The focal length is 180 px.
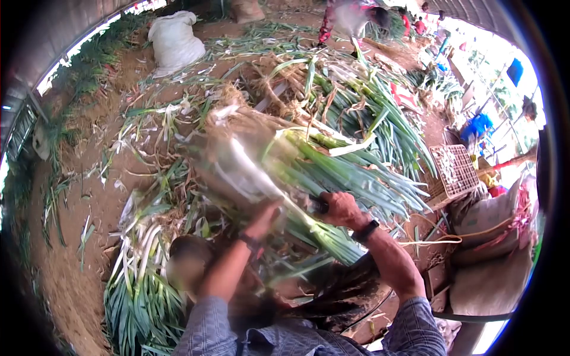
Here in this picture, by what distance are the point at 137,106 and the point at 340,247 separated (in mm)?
1784

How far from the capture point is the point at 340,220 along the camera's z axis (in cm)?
41.4

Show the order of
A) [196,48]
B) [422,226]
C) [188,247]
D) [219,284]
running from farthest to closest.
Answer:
[196,48], [422,226], [188,247], [219,284]

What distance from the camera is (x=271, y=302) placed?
1.571 feet

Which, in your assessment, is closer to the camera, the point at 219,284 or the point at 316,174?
the point at 219,284

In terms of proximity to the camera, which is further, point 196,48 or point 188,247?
point 196,48

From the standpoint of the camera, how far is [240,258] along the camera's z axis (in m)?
0.416

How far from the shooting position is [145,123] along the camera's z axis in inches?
45.13

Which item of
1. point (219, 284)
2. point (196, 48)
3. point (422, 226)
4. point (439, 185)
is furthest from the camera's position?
point (196, 48)

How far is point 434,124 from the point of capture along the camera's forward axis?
1155 mm

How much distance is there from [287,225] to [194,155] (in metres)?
0.771

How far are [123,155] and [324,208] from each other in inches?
54.65

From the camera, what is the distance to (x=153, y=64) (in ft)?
4.523

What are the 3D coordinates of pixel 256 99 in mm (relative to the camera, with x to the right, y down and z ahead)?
(-123, -526, 1259)

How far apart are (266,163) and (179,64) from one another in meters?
1.535

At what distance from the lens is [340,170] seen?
0.556m

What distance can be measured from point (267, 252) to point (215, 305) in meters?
0.567

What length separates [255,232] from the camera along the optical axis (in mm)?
481

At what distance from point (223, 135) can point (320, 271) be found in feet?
2.310

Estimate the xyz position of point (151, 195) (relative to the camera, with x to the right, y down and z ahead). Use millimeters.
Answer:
(-719, 144, 894)

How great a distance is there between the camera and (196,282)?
0.347 metres

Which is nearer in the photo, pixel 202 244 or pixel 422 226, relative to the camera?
pixel 202 244

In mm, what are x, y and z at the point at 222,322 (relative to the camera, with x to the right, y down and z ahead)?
(-89, 269, 231)
